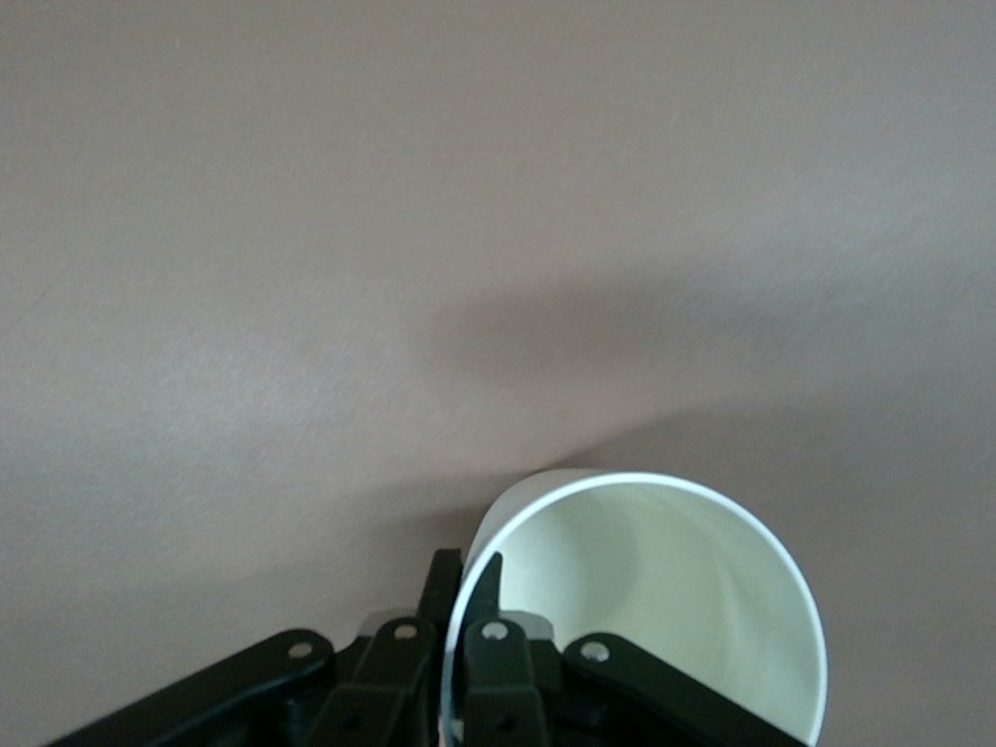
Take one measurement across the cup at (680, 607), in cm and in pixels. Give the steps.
Real size ≈ 8.2 cm
Endpoints: (455, 607), (816, 607)
Apparent size = 816 - 455 = 361 px
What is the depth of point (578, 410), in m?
0.202
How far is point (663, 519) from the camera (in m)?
0.184
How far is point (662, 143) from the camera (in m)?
0.200
